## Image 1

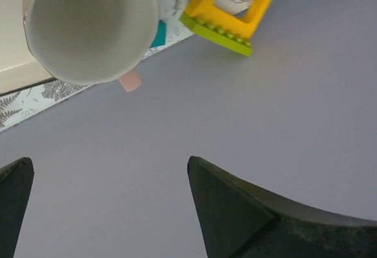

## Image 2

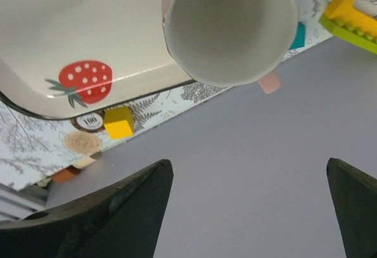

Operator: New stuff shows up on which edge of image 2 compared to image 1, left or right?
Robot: Left
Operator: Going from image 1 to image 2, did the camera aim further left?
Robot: Yes
